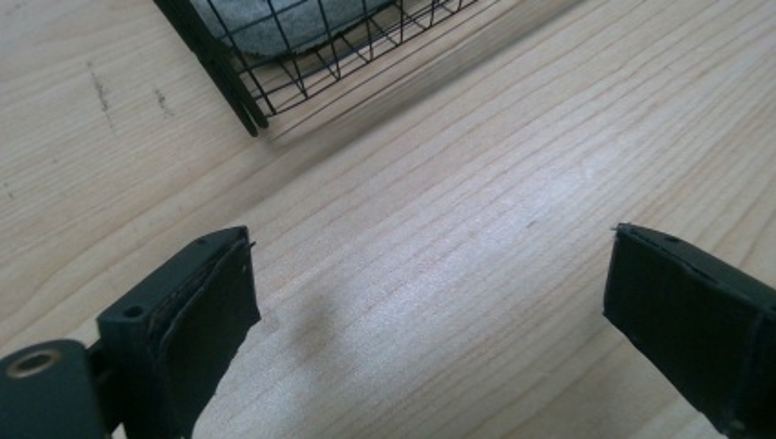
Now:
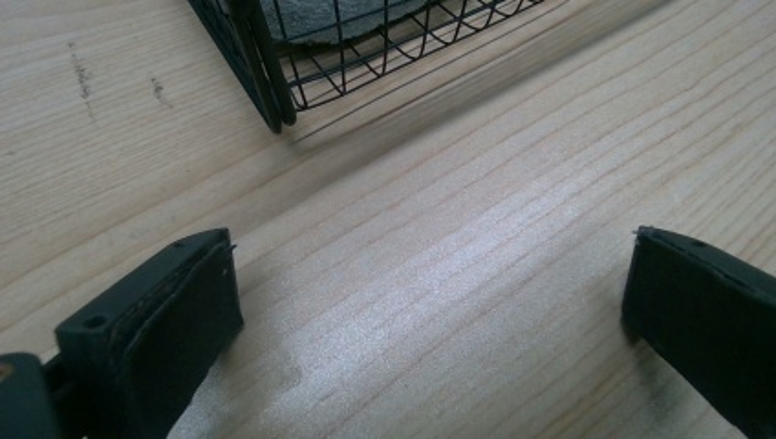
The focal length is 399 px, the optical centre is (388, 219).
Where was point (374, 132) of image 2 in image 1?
[336, 128]
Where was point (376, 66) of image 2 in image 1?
[335, 70]
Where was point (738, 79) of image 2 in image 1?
[662, 59]
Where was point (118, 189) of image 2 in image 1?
[137, 186]
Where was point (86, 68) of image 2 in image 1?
[104, 84]
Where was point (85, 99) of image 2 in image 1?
[105, 112]
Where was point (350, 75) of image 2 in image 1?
[314, 80]
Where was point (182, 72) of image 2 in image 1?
[179, 82]
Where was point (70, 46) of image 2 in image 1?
[89, 65]
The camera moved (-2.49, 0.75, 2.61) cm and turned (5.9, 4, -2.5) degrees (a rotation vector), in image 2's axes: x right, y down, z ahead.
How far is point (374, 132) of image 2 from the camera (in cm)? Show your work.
In image 1: (336, 128)
Lens distortion: small
With the camera's turn undone = (336, 128) rotated by (-5.9, -4, 2.5) degrees = (312, 167)
Disparity in x = 312 − 374 = -62 px
Pixels from centre = 312 − 388 = -76 px
Depth = (focal length × move right − pixels from centre × move ahead) / disparity = (399 × (-2.49) − (-76) × 2.61) / (-62) = (-993.51 − (-198.36)) / (-62) = -795.15 / (-62) = 12.8 cm
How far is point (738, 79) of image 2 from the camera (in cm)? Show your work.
In image 1: (662, 59)
Lens distortion: small
With the camera's turn undone = (662, 59) rotated by (-5.9, -4, 2.5) degrees = (620, 121)
Disparity in x = 620 − 738 = -118 px
Pixels from centre = 620 − 388 = 232 px
Depth = (focal length × move right − pixels from centre × move ahead) / disparity = (399 × (-2.49) − 232 × 2.61) / (-118) = (-993.51 − 605.52) / (-118) = -1599.03 / (-118) = 13.6 cm
